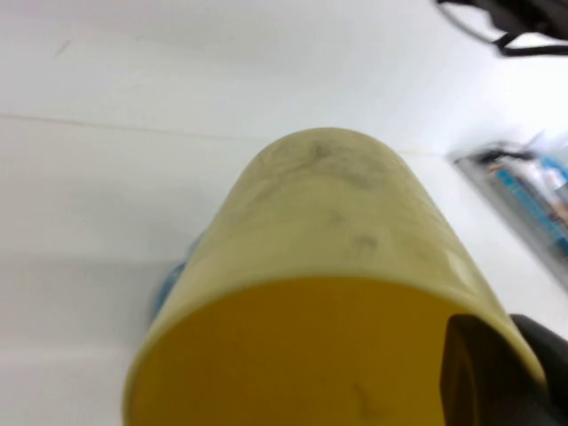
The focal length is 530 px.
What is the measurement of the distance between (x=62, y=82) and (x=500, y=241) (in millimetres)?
685

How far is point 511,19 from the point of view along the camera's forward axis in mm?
281

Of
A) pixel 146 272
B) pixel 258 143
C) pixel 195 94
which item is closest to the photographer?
pixel 146 272

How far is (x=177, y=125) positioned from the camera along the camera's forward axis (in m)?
0.660

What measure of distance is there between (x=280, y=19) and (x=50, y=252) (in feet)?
1.112

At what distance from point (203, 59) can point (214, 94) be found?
0.196ft

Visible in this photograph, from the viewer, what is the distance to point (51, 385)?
1.306 feet

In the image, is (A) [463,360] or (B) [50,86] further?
(B) [50,86]

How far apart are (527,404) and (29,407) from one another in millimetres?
384

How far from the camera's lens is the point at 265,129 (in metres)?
0.738

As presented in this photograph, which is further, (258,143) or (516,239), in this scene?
(516,239)

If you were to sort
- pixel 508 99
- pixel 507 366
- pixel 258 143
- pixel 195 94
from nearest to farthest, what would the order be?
1. pixel 507 366
2. pixel 195 94
3. pixel 258 143
4. pixel 508 99

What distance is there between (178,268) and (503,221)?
647 mm

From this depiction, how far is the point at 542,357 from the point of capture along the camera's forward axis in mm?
92

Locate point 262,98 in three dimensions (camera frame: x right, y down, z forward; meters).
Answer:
(-0.023, -0.156, 0.681)

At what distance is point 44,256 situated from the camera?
1.548 ft

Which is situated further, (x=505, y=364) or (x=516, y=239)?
(x=516, y=239)

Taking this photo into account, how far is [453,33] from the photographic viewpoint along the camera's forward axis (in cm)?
72.3

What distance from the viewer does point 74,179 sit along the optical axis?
1.809 feet

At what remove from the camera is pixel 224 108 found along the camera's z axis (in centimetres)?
66.9

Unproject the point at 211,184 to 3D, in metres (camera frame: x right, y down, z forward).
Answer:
(-0.087, -0.046, 0.677)

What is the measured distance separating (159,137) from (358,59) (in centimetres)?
27.4

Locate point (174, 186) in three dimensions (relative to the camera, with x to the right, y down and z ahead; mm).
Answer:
(-126, -40, 634)
